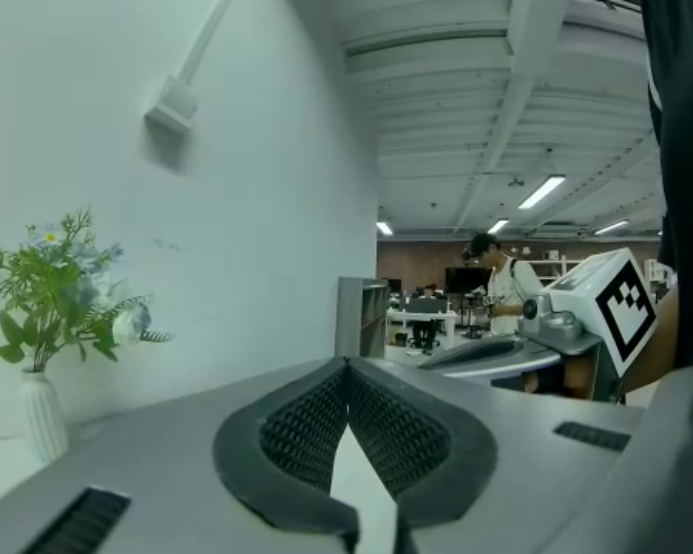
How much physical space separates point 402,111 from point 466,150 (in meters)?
1.168

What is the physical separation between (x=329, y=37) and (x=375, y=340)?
2.257 metres

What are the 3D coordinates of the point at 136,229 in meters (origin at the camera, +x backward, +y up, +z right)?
(-0.335, 0.077, -0.385)

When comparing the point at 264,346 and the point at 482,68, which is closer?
the point at 264,346

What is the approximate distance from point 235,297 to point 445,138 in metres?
2.870

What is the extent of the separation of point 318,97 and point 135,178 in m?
1.009

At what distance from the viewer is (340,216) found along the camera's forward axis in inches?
53.06

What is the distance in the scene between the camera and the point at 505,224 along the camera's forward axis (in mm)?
4382

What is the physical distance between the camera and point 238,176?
1.849 feet

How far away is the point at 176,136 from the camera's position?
1.218 feet

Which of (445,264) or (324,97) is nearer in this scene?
(324,97)

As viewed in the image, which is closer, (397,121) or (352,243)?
(352,243)

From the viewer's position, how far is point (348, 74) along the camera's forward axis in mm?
1338

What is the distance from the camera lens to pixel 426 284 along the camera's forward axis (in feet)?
15.907

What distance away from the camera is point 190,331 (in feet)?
1.533

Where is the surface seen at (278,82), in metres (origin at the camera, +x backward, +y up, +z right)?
(-0.652, 0.697, -0.249)

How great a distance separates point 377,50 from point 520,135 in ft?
6.709

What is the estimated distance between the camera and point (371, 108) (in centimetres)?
197.0

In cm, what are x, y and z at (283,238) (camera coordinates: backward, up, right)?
(-80.3, 13.5, -22.6)

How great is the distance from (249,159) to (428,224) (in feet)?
16.858

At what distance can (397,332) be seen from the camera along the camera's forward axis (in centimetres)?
486.4

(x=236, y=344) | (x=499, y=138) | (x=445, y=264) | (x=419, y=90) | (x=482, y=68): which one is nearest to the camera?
(x=236, y=344)

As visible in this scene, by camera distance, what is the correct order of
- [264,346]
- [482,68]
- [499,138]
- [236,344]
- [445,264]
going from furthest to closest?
[445,264], [499,138], [482,68], [264,346], [236,344]
